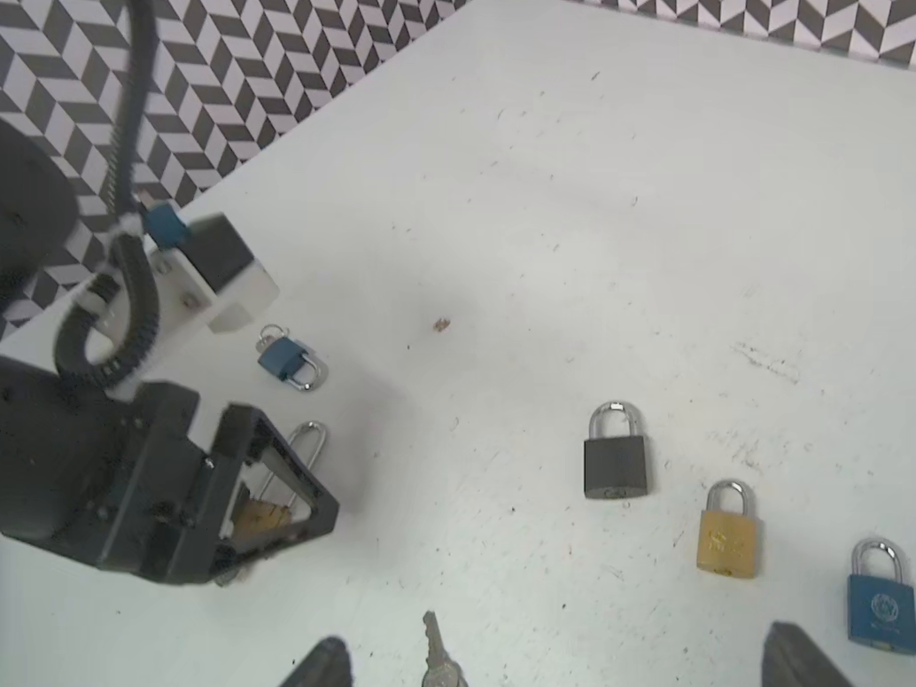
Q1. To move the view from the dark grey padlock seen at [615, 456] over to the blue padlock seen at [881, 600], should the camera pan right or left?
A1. right

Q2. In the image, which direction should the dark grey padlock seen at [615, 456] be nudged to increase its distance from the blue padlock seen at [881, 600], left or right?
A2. left

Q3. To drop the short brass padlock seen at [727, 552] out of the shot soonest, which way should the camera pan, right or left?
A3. left

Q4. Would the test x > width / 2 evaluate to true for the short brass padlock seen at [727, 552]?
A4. yes

